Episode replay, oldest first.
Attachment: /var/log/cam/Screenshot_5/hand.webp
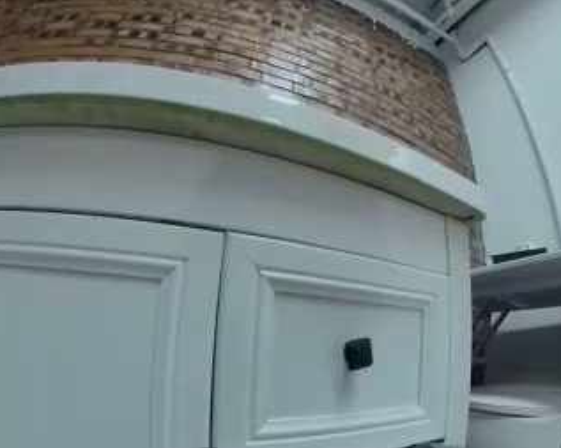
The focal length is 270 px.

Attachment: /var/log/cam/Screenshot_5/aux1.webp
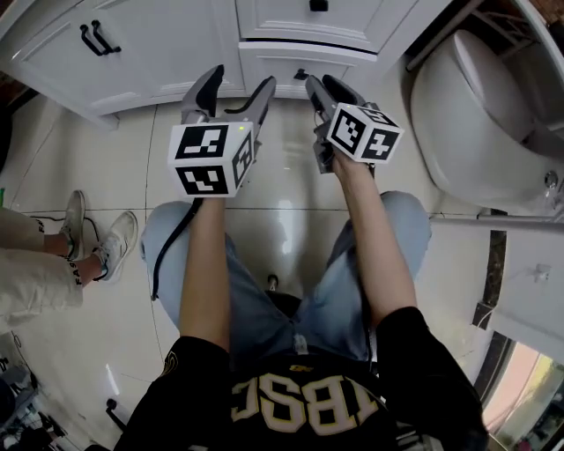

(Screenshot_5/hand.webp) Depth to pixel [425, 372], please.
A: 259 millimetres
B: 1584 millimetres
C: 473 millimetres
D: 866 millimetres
A

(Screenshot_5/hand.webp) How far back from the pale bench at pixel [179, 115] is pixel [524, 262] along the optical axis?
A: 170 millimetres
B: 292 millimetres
A

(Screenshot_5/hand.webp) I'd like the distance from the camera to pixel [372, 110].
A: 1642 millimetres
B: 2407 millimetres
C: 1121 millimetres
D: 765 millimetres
C

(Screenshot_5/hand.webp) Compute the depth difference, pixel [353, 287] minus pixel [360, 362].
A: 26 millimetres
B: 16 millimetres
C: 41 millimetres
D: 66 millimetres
C

